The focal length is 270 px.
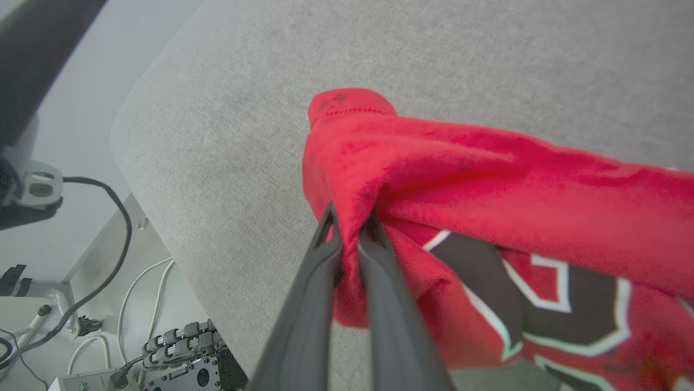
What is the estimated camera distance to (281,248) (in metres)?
0.19

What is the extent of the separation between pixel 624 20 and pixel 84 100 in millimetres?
945

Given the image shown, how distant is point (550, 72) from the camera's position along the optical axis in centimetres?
15.7

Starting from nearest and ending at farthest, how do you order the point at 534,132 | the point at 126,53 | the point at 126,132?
the point at 534,132
the point at 126,132
the point at 126,53

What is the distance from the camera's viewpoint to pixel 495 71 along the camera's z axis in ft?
0.56

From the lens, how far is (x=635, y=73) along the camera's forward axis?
0.457 ft

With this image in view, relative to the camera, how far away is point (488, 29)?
7.33 inches

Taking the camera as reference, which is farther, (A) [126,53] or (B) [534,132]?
(A) [126,53]

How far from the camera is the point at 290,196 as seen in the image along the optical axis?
20.2 cm

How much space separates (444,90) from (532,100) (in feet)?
0.17

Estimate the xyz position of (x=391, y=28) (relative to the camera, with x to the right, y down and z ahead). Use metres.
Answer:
(0.039, -0.138, 0.221)

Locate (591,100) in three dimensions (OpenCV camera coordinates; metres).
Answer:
(0.138, -0.052, 0.143)

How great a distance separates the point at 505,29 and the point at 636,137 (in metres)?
0.11

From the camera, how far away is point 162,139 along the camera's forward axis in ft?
1.03

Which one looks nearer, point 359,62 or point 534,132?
point 534,132

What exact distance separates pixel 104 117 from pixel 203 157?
0.65 m

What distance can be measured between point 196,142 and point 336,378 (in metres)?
0.26

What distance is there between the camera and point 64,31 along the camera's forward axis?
1.736 feet

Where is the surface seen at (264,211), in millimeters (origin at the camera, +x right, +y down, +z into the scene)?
(-64, 15, 210)

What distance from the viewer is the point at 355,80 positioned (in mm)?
213

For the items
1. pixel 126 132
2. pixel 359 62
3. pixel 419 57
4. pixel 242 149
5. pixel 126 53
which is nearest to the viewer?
pixel 419 57

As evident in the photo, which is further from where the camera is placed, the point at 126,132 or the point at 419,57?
the point at 126,132

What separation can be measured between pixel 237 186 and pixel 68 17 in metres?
0.68
